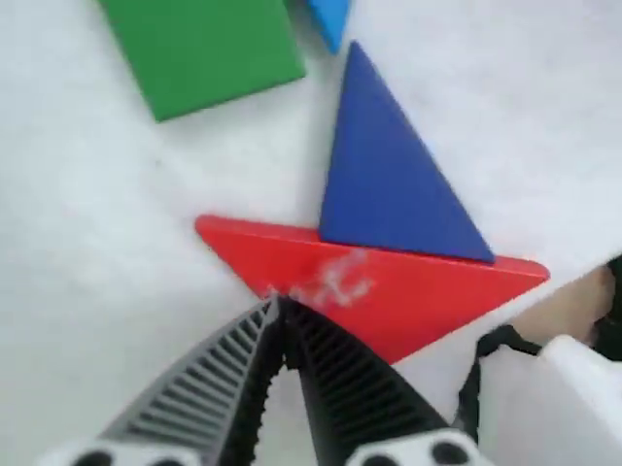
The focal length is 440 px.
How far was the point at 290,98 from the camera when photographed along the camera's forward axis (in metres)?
0.106

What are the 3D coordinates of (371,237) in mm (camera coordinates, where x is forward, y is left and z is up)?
(114, -16, -1)

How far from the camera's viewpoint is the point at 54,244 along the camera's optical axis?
0.381 feet

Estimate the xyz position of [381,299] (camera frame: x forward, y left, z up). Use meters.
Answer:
(0.123, -0.020, -0.019)

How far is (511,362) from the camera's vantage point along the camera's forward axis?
0.129m

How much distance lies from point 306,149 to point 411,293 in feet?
0.161

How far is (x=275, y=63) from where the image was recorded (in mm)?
92

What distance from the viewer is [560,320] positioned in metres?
0.140

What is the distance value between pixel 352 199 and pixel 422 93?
30 mm

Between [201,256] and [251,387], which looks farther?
[201,256]

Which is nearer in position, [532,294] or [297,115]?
[297,115]

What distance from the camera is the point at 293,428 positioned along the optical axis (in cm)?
15.2

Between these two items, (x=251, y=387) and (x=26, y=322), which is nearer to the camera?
(x=251, y=387)

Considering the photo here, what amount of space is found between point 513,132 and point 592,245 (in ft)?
0.140

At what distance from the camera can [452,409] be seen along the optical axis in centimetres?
14.7

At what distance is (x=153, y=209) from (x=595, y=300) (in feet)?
0.443

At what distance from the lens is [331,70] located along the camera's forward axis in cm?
10.4
